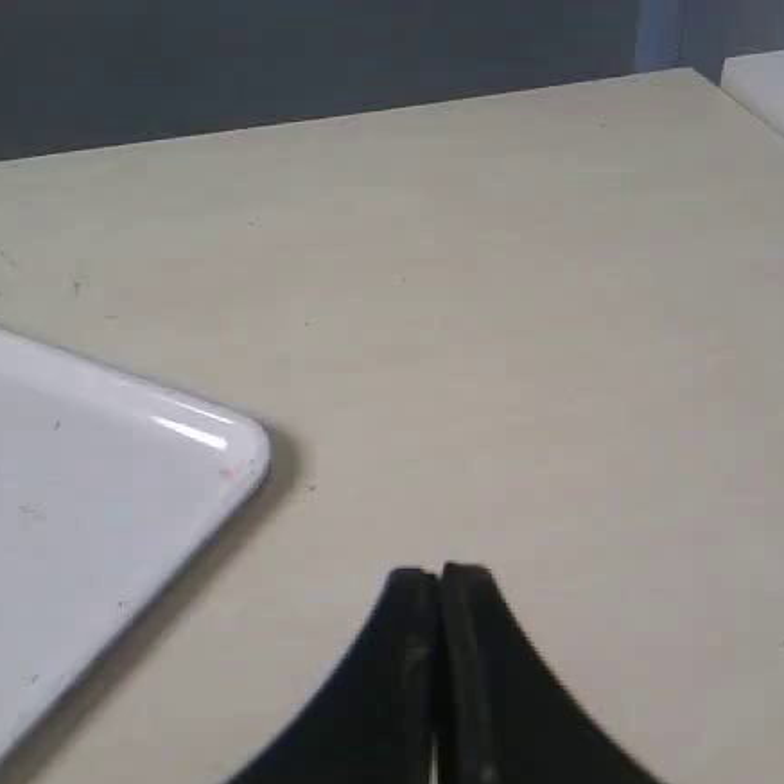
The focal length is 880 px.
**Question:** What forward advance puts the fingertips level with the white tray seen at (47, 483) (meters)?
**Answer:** Approximately 0.23 m.

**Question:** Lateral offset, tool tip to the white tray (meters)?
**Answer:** 0.16 m left.

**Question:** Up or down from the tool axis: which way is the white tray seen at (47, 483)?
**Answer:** Down.

